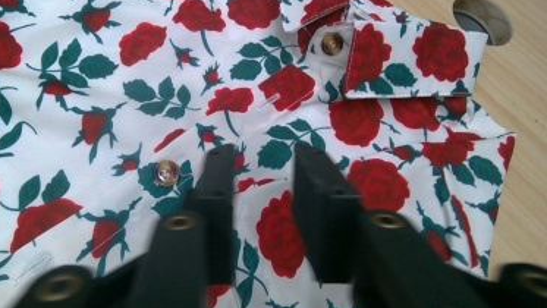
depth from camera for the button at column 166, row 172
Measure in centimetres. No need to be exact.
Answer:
16 centimetres
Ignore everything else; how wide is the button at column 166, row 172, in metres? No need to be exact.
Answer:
0.01 metres
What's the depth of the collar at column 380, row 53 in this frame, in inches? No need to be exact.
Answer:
7 inches
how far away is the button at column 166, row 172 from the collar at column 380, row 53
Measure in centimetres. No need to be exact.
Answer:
13 centimetres
